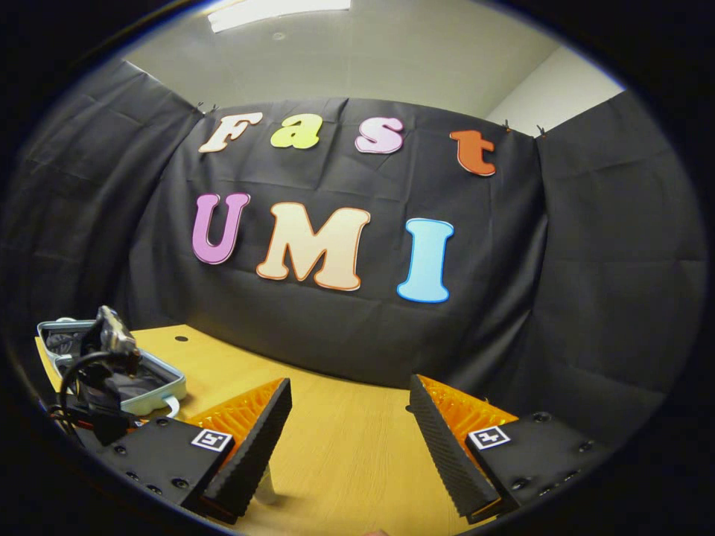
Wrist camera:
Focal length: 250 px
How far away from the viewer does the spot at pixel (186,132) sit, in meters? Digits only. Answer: 0.870
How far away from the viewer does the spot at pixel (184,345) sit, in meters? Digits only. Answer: 0.626
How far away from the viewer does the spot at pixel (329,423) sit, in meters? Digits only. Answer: 0.443
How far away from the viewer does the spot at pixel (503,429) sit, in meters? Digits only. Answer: 0.062
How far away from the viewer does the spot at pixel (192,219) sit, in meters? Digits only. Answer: 0.803
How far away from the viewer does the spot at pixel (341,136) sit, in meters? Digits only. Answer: 0.840
